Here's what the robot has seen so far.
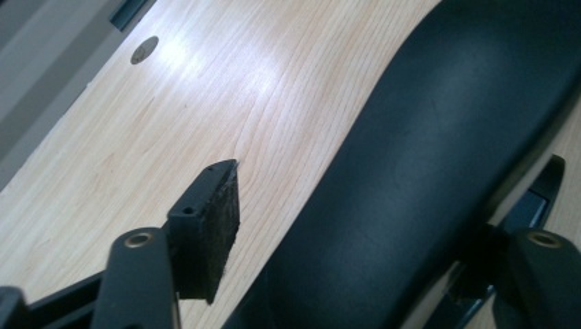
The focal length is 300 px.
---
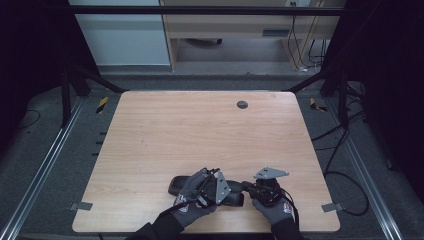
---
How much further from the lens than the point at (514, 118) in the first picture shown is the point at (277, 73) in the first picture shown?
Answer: About 0.186 m.
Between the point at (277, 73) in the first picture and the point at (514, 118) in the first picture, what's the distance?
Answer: About 0.205 m.
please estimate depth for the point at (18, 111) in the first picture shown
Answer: About 1.120 m.
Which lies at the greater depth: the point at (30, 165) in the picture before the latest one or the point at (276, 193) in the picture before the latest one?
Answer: The point at (30, 165) in the picture before the latest one.
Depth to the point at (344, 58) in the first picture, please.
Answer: About 0.219 m.
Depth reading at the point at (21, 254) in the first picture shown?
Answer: About 0.296 m.
